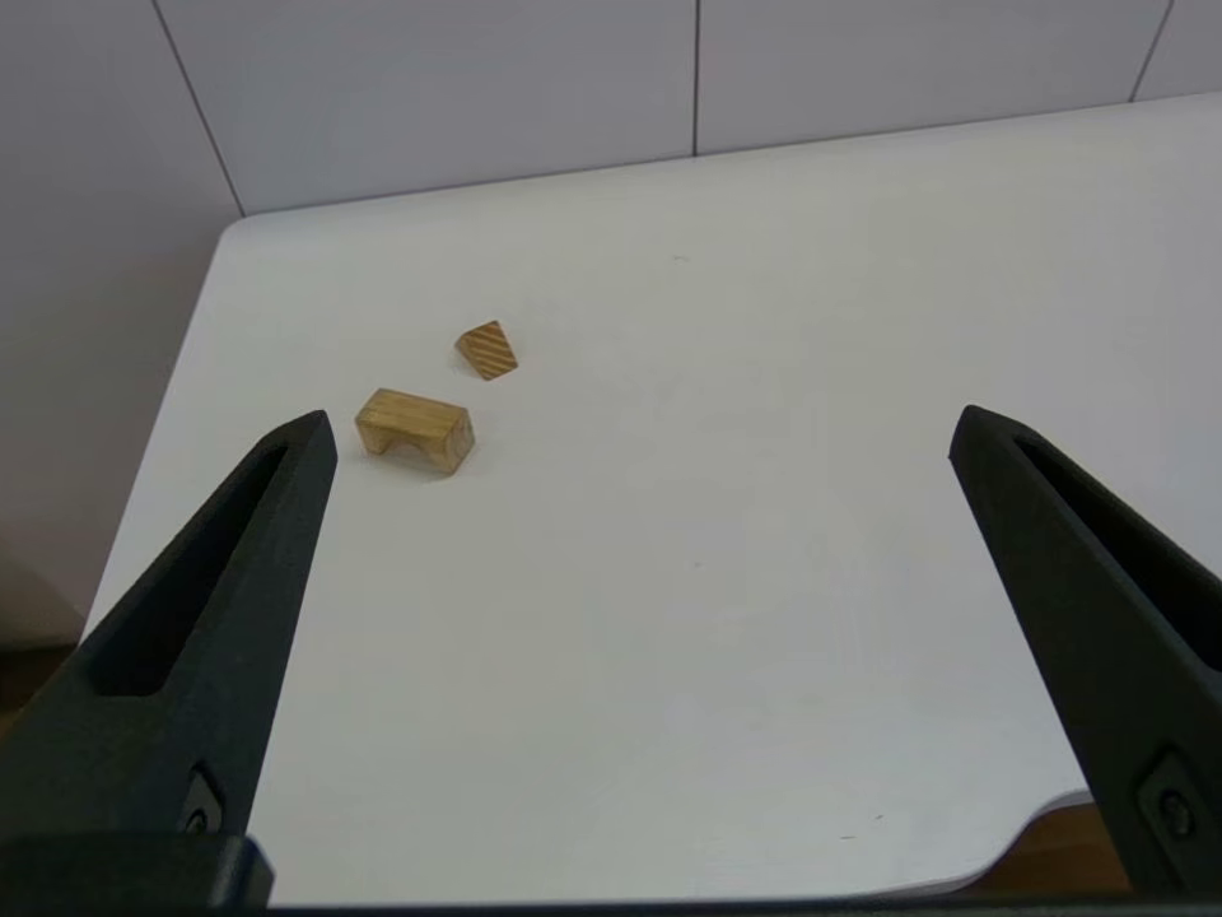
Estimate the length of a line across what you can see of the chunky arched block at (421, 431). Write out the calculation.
Real span ≈ 6.7 cm
Edge pixels: (359, 415), (472, 445)
Span in pixels = sqrt((472 - 359)^2 + (445 - 415)^2) = 117 px
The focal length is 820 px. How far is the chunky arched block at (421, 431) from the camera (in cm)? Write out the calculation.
Depth = focal length * real span / span in pixels = 820 * 6.7 / 117 = 47.0 cm
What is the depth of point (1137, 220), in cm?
61.5
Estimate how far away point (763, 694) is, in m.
0.38
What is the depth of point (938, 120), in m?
0.73
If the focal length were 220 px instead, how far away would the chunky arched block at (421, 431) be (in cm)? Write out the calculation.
Depth = focal length * real span / span in pixels = 220 * 6.7 / 117 = 12.6 cm
